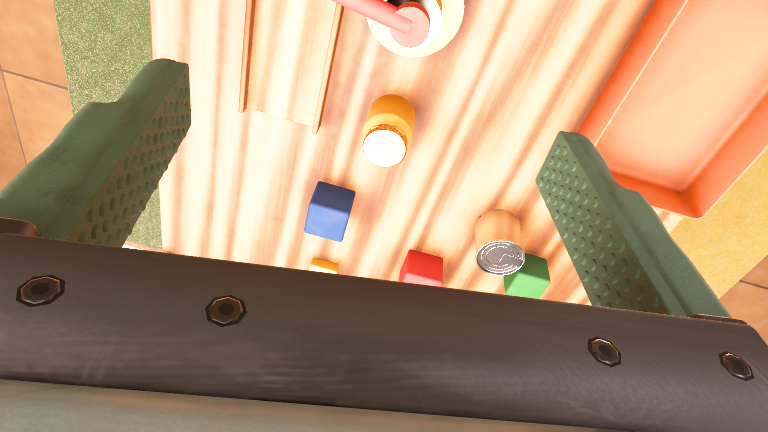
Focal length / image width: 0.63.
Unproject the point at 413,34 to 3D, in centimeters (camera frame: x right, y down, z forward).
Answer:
(2.5, -15.4, 41.3)

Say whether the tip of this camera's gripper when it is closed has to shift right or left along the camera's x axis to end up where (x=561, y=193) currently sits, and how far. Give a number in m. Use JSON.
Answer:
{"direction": "right", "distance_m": 0.055}

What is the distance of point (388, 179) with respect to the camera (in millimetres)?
598

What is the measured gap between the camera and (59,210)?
0.084 m

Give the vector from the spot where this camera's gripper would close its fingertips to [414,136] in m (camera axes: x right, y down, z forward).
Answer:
(0.037, -0.063, 0.406)

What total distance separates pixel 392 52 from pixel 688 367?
1.546 ft

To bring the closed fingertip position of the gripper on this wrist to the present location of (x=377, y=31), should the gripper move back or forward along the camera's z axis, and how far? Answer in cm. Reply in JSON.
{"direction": "forward", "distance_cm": 32.0}

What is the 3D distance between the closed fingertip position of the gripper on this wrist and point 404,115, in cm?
35.6

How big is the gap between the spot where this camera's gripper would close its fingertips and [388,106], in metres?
0.361

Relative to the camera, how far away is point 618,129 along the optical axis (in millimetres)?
518

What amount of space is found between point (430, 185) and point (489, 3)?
218mm

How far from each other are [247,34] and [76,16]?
43.16 inches

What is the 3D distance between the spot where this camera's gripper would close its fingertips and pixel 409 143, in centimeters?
35.8

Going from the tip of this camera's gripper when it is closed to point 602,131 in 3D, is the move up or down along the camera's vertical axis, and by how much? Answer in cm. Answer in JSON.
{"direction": "up", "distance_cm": 5.4}

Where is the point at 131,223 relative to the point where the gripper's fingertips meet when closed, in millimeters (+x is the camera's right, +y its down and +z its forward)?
(-54, 29, -43)

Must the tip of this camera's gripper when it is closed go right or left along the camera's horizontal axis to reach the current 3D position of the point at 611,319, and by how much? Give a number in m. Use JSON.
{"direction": "right", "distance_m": 0.035}

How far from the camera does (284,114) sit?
549 millimetres

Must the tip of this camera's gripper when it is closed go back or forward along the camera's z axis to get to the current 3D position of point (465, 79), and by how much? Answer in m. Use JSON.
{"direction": "forward", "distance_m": 0.357}

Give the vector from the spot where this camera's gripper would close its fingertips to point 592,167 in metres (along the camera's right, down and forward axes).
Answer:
(0.060, 0.014, -0.013)

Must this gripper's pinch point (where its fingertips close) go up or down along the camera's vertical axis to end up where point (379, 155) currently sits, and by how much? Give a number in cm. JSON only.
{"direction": "up", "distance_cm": 3.4}
